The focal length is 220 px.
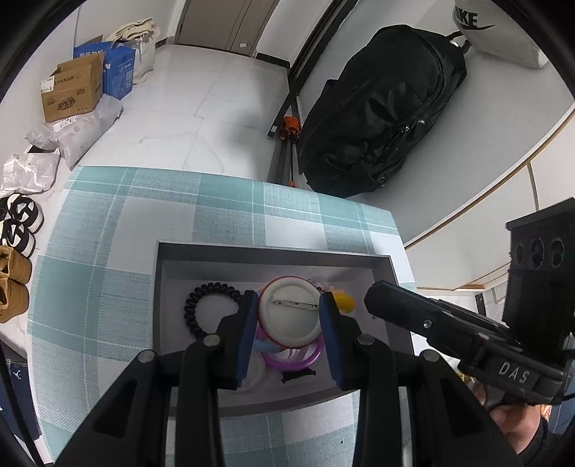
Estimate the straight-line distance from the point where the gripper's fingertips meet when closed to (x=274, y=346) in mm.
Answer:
35

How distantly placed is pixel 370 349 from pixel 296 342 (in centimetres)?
5.1

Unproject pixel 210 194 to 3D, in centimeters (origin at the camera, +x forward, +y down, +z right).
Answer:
(21.0, -5.1, -7.7)

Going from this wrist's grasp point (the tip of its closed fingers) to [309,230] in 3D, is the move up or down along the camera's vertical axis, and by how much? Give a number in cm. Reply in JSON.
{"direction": "up", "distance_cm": 5.0}

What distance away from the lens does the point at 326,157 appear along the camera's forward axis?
42.3cm

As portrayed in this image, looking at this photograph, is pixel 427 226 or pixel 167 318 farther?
pixel 427 226

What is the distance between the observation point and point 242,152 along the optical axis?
0.871 m

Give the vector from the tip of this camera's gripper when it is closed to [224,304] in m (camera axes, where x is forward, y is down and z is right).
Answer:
(0.035, 0.012, -0.049)

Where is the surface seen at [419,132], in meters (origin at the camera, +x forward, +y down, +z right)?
(0.309, -0.202, 0.237)

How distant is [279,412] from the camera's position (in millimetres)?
91

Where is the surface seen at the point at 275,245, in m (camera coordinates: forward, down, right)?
(0.215, 0.000, -0.011)

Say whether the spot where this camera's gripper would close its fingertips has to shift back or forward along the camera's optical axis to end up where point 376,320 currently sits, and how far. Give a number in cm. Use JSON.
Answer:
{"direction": "forward", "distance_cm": 5.3}

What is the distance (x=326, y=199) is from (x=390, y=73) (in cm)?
25.8

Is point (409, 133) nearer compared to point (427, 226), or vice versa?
point (409, 133)

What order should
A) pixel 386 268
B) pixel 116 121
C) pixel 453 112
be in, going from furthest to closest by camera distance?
pixel 116 121
pixel 453 112
pixel 386 268

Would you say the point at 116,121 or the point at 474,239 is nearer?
the point at 474,239

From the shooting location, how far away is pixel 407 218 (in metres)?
0.396

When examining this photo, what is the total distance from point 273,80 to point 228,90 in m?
0.548

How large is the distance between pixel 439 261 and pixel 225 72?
1.719 metres

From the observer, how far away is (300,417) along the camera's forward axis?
0.468 feet

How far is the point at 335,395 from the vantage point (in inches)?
4.21

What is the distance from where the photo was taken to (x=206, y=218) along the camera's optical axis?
19.7cm

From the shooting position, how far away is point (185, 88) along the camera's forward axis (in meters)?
0.946

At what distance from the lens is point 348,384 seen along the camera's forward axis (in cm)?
6.4

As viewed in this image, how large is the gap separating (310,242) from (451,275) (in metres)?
0.721

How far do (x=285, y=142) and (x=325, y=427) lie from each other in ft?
3.408

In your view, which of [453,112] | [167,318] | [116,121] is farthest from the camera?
[116,121]
